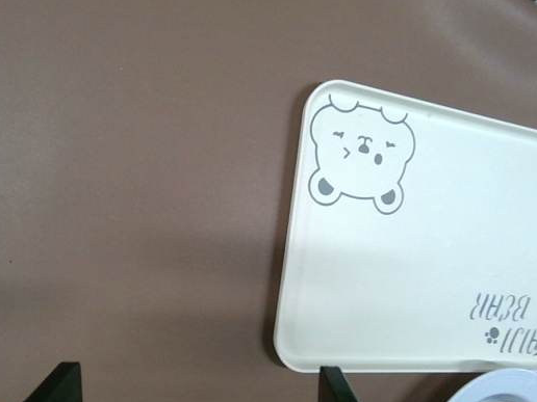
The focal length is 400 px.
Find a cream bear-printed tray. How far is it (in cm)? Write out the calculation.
Pixel: (431, 251)
Edges: (414, 99), (414, 372)
Span in pixels = 372 - 99 = 273 px
Actual span: about 27.4 cm
Depth = focal length * actual span / span in pixels = 400 * 27.4 / 273 = 40.1 cm
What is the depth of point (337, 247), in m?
0.38
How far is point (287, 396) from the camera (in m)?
0.38
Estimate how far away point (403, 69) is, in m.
0.39
